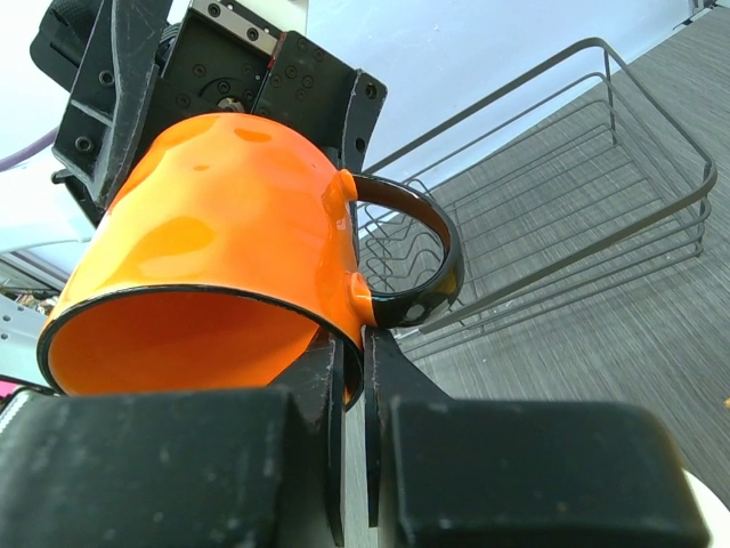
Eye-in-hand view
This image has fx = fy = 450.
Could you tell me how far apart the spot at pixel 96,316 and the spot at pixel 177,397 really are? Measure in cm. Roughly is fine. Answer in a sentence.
Taking depth into account, the spot at pixel 96,316 and the spot at pixel 177,397 are 12cm apart.
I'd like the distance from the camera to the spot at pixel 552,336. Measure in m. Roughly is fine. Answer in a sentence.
The distance between the lens and the spot at pixel 552,336 is 0.41m.
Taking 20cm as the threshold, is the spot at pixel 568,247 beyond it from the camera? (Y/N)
Y
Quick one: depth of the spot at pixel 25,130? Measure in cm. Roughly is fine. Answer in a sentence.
The estimated depth of the spot at pixel 25,130 from the camera is 56cm.
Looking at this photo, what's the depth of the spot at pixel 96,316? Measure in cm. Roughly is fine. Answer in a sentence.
From where the picture was taken, the spot at pixel 96,316 is about 13cm away.
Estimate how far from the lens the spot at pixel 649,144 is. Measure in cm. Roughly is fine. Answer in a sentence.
The spot at pixel 649,144 appears at a camera distance of 47cm.
